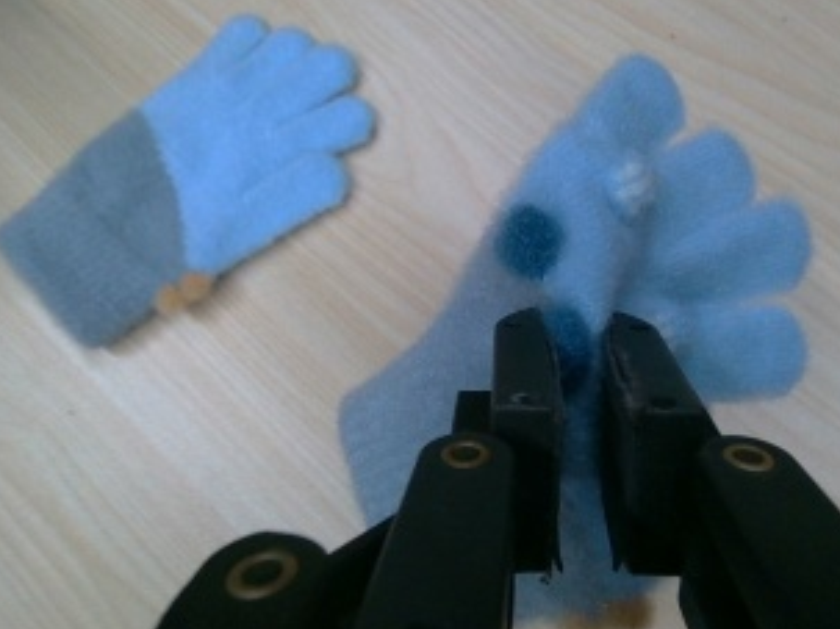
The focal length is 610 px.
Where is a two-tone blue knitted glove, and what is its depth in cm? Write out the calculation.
Location: (209, 170)
Endpoints: (54, 311), (350, 55)
Size in pixels = sqrt((350 - 54)^2 + (311 - 55)^2) = 391 px
Actual size ≈ 13.6 cm
Distance = focal length * actual size / size in pixels = 610 * 13.6 / 391 = 21.2 cm
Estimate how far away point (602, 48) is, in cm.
23.9
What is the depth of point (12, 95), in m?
0.233
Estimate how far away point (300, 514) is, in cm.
19.9
